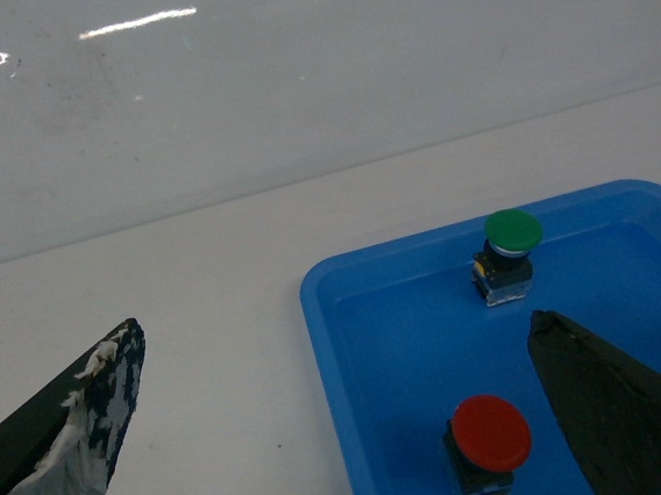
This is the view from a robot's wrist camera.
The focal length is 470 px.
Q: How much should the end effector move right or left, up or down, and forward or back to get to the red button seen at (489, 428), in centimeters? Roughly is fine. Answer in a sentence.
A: For the jaws to reach the red button seen at (489, 428), they need to travel 9 cm to the right, 14 cm down and 8 cm forward.
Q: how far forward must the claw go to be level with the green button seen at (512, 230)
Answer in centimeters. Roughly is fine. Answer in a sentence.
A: Measured along the approach axis, the fingertips are short of the green button seen at (512, 230) by 21 cm.
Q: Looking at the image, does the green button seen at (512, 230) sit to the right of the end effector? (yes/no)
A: Yes.
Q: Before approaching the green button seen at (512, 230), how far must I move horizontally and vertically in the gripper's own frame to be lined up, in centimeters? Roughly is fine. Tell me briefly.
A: It's 14 cm to the right and 10 cm down.
